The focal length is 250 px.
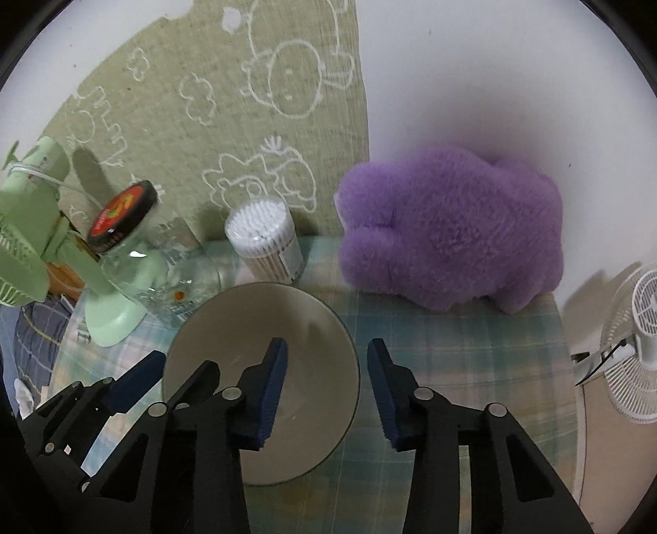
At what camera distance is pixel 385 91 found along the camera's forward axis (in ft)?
0.51

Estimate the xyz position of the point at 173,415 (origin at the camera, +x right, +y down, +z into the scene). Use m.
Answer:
(-0.052, 0.045, 0.065)

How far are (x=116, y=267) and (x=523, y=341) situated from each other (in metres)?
0.35

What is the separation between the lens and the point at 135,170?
0.732 ft

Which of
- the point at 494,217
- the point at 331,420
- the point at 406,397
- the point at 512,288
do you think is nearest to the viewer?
the point at 406,397

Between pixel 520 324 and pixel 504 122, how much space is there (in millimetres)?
185

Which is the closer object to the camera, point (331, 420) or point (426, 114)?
point (331, 420)

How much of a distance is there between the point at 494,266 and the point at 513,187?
2.51 inches

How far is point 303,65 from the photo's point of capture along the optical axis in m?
0.14

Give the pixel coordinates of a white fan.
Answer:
(632,349)

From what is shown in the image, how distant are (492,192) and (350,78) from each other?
0.14m

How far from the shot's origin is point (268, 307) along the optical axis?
0.16 meters

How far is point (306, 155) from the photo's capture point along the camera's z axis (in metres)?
0.21

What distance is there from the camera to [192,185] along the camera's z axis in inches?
9.68

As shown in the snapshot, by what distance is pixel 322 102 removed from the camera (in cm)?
16.9

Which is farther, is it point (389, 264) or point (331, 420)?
point (389, 264)

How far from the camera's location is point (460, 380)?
17.1cm

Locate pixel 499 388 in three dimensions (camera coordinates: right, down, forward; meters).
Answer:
(0.143, 0.088, 0.159)
